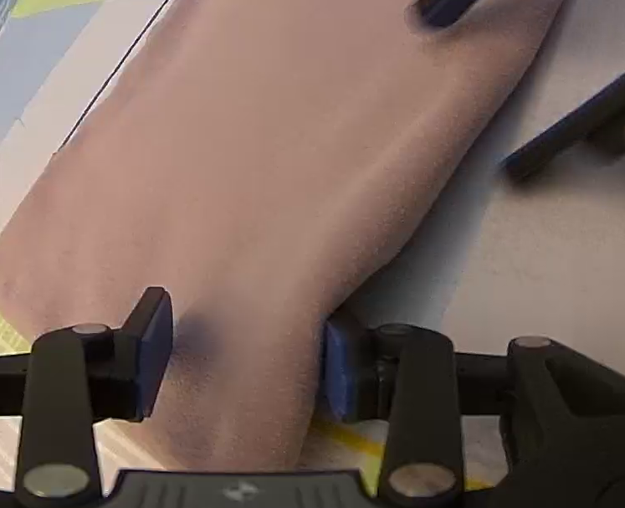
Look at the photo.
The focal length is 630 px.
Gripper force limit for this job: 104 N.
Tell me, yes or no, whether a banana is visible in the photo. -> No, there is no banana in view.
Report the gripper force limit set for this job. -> The gripper force limit is 104 N.
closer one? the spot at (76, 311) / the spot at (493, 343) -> spot at (493, 343)
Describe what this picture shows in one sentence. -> A black gripper with blue-tinted pads is positioned over a piece of pinkish-beige fabric lying on a light surface, with other dark tool parts visible at the upper right.
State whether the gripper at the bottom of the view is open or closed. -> The gripper is open.
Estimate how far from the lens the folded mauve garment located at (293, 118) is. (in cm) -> 20.5
